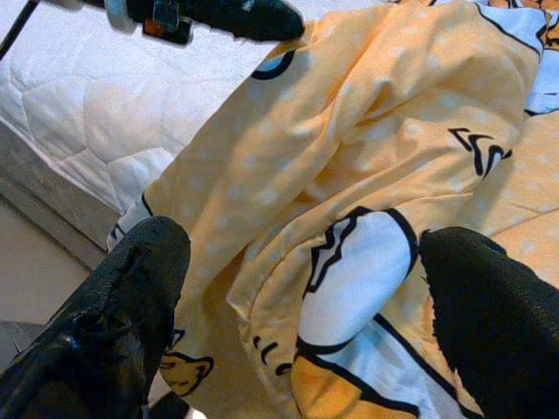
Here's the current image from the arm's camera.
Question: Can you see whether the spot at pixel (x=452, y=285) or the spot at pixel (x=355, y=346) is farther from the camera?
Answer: The spot at pixel (x=355, y=346)

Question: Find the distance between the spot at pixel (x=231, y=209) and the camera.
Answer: Around 28.7 centimeters

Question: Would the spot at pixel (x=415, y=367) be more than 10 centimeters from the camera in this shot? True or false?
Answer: True

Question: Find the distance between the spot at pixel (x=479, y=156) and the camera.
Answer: Around 24.6 centimeters

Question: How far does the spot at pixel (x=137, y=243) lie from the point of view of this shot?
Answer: Around 8.2 centimeters

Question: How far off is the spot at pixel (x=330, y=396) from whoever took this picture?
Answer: Around 23.1 centimeters

